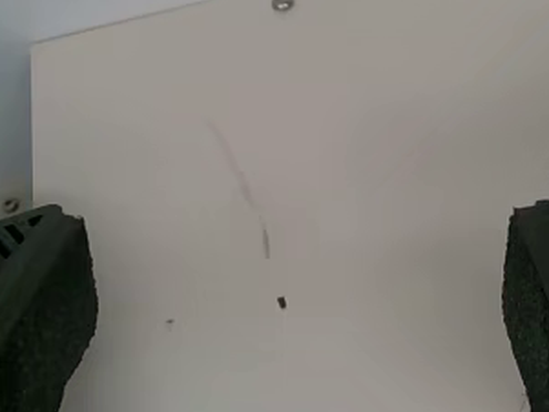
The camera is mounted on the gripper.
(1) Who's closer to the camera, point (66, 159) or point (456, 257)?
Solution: point (456, 257)
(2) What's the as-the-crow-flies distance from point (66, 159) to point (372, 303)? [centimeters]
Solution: 20.6
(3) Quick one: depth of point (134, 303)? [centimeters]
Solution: 38.9
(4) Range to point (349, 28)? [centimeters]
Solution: 45.1
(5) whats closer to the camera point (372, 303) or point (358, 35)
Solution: point (372, 303)
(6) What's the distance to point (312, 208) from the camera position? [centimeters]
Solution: 39.6
